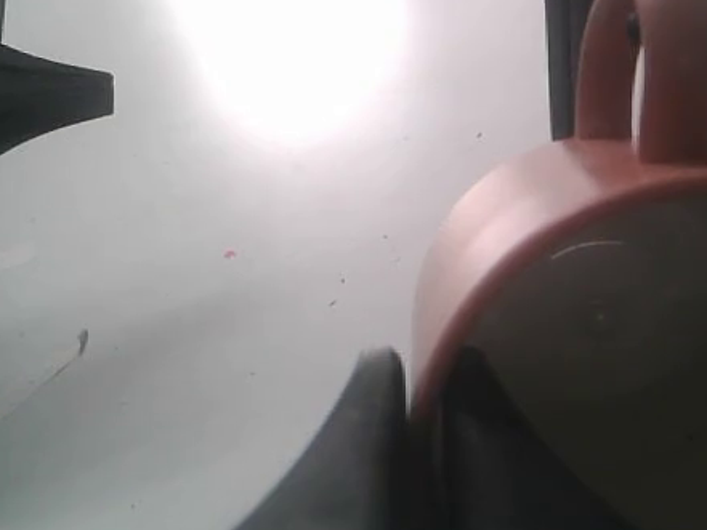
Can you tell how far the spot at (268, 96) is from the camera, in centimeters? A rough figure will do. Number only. 56
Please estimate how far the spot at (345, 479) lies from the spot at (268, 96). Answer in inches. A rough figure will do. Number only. 20
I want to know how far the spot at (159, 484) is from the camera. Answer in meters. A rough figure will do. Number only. 0.37
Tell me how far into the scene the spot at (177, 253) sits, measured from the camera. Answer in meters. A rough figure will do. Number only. 0.47
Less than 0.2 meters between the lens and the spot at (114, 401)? no
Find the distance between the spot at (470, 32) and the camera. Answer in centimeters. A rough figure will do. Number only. 57
